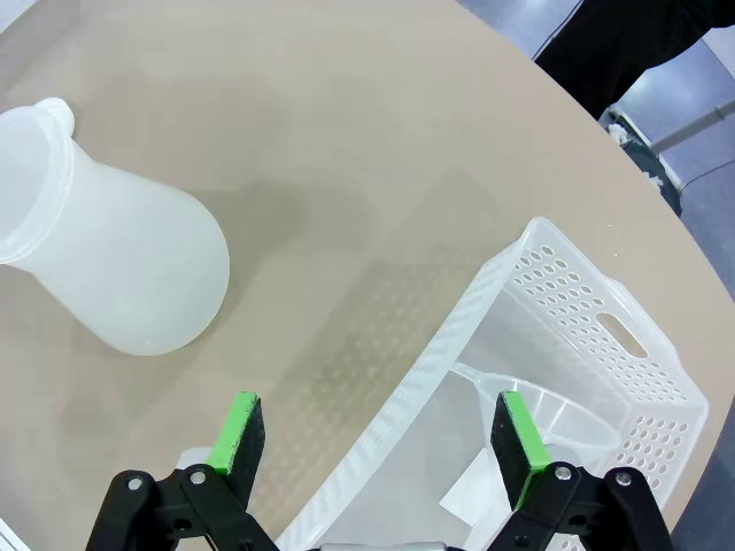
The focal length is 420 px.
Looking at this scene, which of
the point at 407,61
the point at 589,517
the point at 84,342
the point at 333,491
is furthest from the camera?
the point at 407,61

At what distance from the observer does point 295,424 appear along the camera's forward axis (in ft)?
0.82

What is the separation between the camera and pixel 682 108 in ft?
4.44

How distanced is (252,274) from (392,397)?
11.8cm

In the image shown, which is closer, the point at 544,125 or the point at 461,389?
the point at 461,389

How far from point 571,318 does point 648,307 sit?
115 millimetres

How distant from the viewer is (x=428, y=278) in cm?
27.9

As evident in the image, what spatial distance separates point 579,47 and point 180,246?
2.943ft

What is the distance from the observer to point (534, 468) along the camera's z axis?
10.0 centimetres

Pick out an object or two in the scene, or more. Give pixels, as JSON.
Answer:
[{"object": "clear funnel", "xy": [551, 418]}]

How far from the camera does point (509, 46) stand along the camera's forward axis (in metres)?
0.33

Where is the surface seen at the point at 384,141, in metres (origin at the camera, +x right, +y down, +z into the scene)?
(0.011, -0.099, 0.286)

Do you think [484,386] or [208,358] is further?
[484,386]

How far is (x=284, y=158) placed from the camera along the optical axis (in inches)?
10.69

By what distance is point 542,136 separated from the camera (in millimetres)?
315

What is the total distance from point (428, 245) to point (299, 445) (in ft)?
0.52

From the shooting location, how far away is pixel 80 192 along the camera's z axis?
0.332ft

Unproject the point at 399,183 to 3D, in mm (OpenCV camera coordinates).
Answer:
(21, -68, 284)
